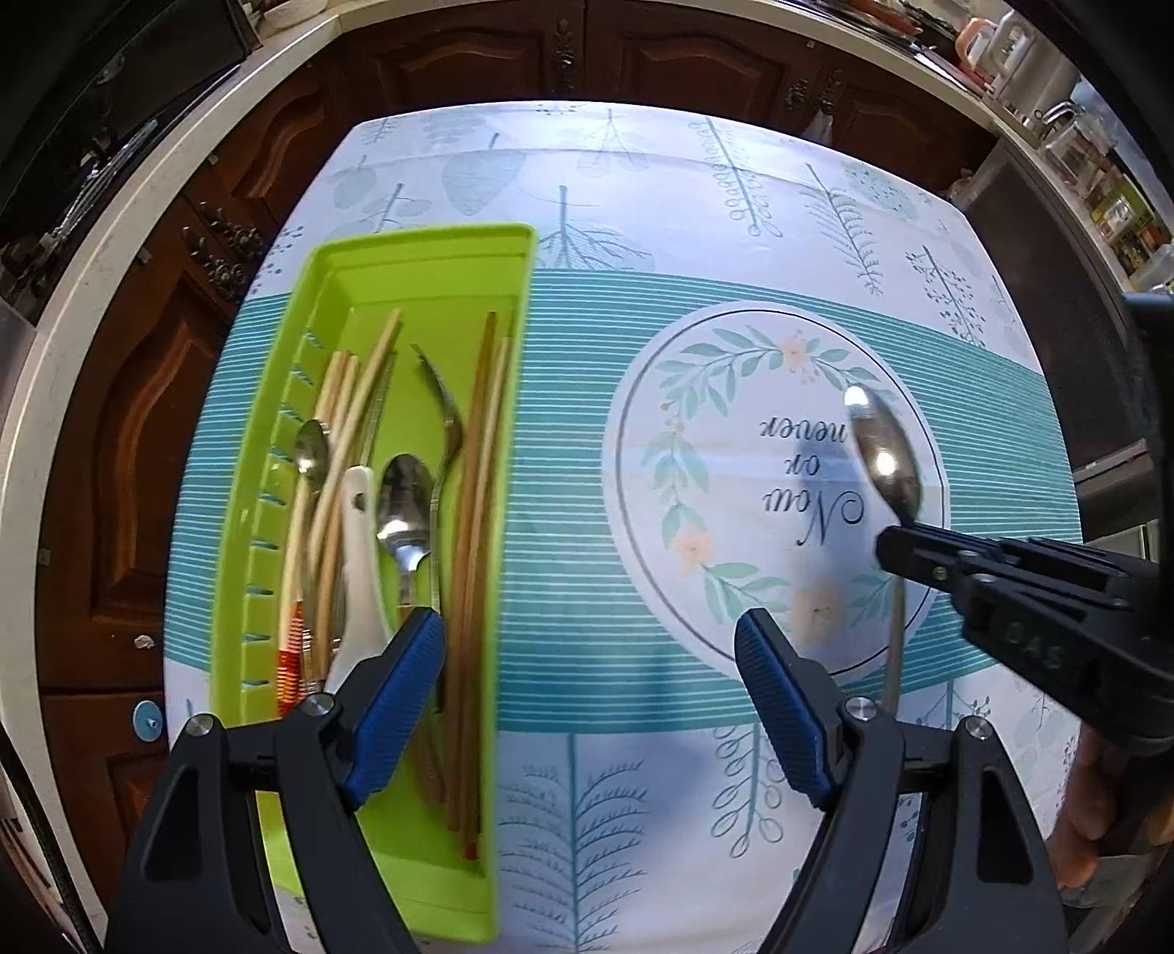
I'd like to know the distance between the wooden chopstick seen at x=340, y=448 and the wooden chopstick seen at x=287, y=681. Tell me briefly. Roughly 108 millimeters in a straight line.
